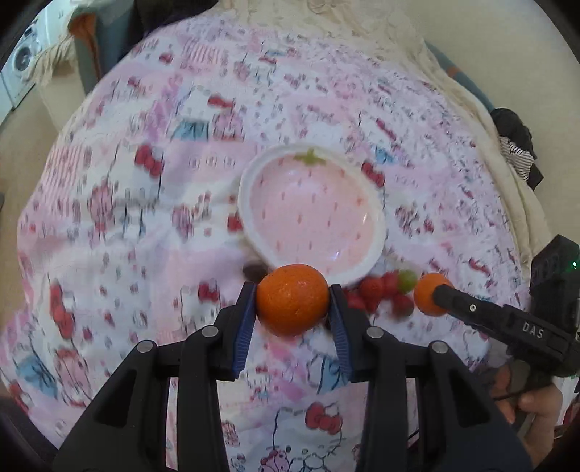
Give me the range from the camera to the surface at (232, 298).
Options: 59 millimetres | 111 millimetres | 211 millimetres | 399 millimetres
211 millimetres

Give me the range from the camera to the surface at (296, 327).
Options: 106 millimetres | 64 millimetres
106 millimetres

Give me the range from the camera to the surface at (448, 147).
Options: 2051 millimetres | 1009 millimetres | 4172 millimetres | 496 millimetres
496 millimetres

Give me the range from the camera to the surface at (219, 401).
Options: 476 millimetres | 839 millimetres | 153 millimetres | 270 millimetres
153 millimetres

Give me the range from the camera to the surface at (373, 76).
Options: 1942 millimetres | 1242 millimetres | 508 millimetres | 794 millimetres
508 millimetres

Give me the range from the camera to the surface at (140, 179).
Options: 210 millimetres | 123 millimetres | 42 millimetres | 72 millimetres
210 millimetres

